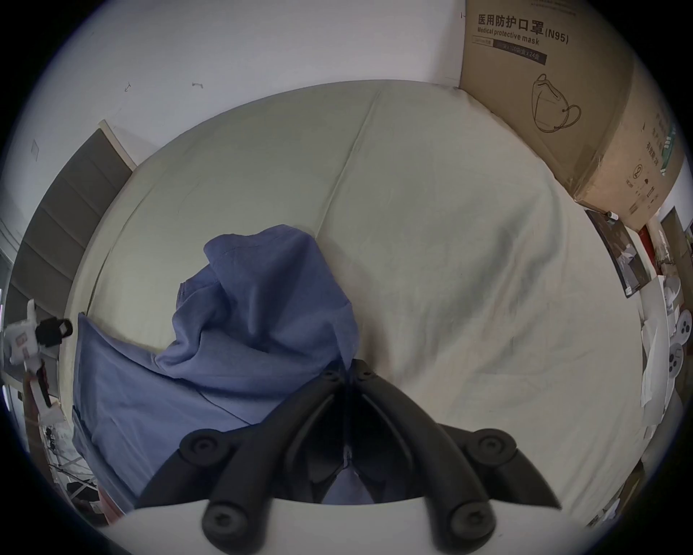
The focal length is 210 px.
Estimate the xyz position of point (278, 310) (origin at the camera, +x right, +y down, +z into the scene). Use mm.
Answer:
(-45, 22, 131)

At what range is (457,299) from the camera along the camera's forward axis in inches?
5.33

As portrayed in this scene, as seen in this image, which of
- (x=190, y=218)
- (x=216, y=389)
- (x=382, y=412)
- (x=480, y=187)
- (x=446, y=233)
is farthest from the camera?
(x=190, y=218)

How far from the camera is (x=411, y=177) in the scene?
7.74 inches

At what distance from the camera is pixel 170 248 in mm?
198

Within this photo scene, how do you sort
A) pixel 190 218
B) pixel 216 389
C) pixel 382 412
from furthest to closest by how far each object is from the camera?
pixel 190 218 → pixel 216 389 → pixel 382 412

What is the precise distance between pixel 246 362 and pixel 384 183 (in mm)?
200

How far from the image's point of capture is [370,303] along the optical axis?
0.142 metres

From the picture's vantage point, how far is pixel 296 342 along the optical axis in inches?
4.91

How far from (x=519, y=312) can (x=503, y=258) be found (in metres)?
0.049

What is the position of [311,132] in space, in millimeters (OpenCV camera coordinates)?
(-55, -232, 271)

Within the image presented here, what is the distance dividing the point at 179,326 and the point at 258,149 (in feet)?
0.941

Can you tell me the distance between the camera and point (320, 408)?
2.66 inches

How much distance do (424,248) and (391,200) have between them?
59 mm

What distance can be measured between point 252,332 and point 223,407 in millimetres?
61

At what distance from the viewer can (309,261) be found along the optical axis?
0.148 m

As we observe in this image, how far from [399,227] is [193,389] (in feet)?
0.702

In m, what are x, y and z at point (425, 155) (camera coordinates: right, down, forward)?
(0.099, -0.152, 0.214)

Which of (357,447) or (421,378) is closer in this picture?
(357,447)

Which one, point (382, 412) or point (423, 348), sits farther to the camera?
point (423, 348)

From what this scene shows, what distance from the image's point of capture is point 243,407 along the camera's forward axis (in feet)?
0.352

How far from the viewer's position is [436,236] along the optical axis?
0.527 ft

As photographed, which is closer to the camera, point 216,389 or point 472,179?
point 216,389
